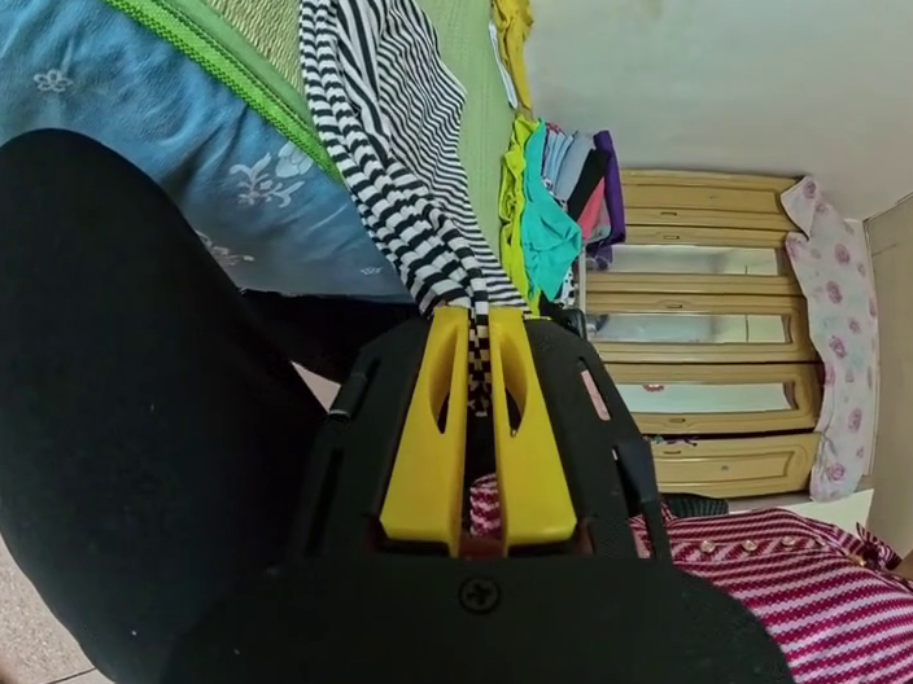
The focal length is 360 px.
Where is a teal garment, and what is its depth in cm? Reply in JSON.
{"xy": [550, 239], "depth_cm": 147.9}
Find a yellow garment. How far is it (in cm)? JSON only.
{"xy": [511, 4], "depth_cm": 101.0}
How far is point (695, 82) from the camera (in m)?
1.529
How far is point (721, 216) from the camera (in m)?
2.210
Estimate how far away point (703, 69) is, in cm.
142.4
